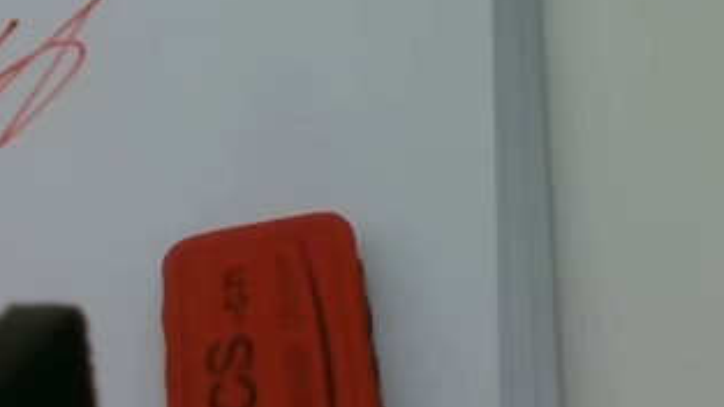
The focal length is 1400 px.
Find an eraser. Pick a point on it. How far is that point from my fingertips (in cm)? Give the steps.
Where the fingertips would meet: at (587, 353), depth ≈ 12.0 cm
Eraser: at (271, 373), depth ≈ 37.2 cm
Ahead = object depth - fingertip depth = 37.2 - 12.0 = 25.2 cm
Right of the fingertips ≈ -7.8 cm
Down from the fingertips ≈ 6.8 cm
Distance = sqrt(ahead^2 + right^2 + down^2) = sqrt(25.2^2 + (-7.8)^2 + 6.8^2) = 27.2 cm
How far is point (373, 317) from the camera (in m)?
0.414
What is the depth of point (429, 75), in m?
0.477
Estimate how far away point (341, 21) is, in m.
0.493
